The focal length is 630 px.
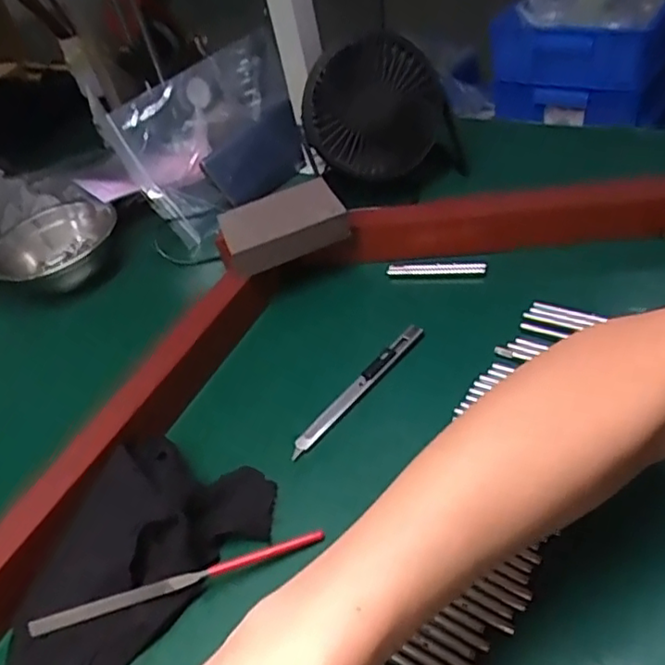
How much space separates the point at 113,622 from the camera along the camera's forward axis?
1.098 ft

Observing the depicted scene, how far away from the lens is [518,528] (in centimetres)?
23.5

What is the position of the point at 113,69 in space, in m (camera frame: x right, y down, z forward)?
(-0.275, -0.331, 0.794)

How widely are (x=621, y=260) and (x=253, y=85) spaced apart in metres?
0.421

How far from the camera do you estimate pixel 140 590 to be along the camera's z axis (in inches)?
13.38

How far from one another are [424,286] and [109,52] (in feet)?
1.734

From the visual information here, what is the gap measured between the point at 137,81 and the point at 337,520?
0.623 m

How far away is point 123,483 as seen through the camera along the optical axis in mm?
383

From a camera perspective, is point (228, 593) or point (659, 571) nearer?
point (659, 571)

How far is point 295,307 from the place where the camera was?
1.693 feet

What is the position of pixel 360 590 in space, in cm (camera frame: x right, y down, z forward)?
(1.0, 9.0, 22.0)

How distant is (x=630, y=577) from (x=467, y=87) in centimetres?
212.2

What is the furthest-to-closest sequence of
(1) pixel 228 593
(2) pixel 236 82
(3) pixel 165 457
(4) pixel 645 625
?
(2) pixel 236 82, (3) pixel 165 457, (1) pixel 228 593, (4) pixel 645 625

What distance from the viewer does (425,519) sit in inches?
9.29

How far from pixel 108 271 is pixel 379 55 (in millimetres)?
322

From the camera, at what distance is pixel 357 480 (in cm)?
39.5

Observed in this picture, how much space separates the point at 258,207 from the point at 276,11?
22.3 cm

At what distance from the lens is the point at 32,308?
0.612 metres

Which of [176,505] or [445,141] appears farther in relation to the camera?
[445,141]

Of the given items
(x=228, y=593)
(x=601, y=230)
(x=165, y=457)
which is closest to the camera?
(x=228, y=593)

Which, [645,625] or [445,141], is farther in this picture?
[445,141]

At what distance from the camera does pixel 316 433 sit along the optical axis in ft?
1.364

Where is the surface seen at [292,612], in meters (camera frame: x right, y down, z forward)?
(-0.014, 0.097, 0.220)
